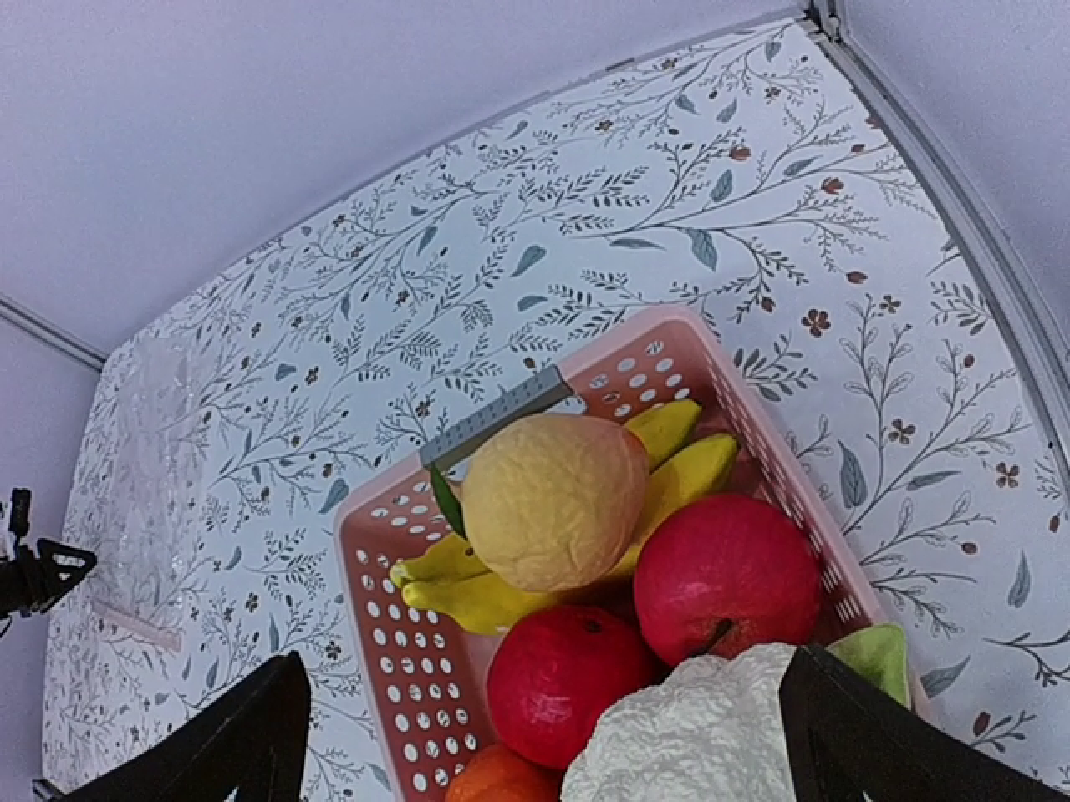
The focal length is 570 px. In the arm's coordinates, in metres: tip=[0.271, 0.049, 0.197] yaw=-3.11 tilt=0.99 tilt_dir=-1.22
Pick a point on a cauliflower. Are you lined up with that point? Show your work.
Cauliflower: pixel (699, 736)
Where the gripper would land if lowered vertically: (678, 671)
Gap right in the picture ≈ 0.012 m
Gap up in the picture ≈ -0.020 m
Picture right, in the arm's axes = (cos(yaw), sin(yaw)) = (cos(-3.11), sin(-3.11)) = (-1.000, -0.032)
Picture up, in the arm's axes = (-sin(yaw), cos(yaw)) = (0.032, -1.000)
Move = gap right · picture right + gap up · picture up = 0.012 · (-1.000, -0.032) + (-0.020) · (0.032, -1.000) = (-0.013, 0.020) m
Target = tip + move = (0.271, 0.049) + (-0.013, 0.020) = (0.258, 0.069) m
Distance to move = √((-0.013)² + 0.020²) = 0.024 m
Lined up (within 0.02 m)? 0.024 ≥ 0.02, so no
